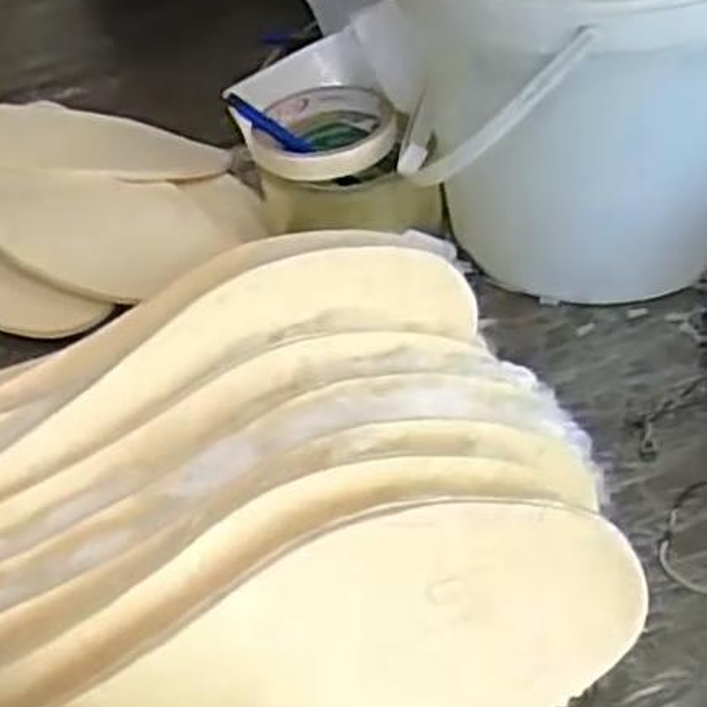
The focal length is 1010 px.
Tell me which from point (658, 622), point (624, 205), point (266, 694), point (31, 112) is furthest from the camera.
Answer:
point (31, 112)

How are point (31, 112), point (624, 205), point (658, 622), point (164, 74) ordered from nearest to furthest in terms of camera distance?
point (658, 622), point (624, 205), point (31, 112), point (164, 74)

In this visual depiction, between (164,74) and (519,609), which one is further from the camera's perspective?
(164,74)

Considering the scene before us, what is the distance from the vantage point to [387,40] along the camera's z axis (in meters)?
0.610

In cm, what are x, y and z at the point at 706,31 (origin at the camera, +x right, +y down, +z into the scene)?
(15.3, -14.0, 42.7)

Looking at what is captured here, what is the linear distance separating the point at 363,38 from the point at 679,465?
326mm

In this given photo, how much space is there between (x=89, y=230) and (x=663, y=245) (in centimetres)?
33.3

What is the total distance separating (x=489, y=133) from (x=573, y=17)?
66 mm

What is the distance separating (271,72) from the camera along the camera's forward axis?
2.183ft

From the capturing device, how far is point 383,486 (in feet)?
1.261

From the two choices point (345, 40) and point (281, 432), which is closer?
point (281, 432)

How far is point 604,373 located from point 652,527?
0.330 ft

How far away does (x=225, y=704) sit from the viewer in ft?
1.172

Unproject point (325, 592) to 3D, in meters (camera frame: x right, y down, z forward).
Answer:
(-0.010, 0.085, 0.363)

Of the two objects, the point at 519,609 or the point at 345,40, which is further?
the point at 345,40

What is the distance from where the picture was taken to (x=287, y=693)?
36.0 cm

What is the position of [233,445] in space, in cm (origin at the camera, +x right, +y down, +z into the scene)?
(-4.9, 3.7, 41.3)

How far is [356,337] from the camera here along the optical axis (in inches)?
17.90

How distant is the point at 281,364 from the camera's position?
44.7 cm

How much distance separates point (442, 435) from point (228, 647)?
0.381 ft

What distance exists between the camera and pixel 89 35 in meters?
0.916

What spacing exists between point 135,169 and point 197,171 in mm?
42

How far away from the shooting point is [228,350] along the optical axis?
1.504ft
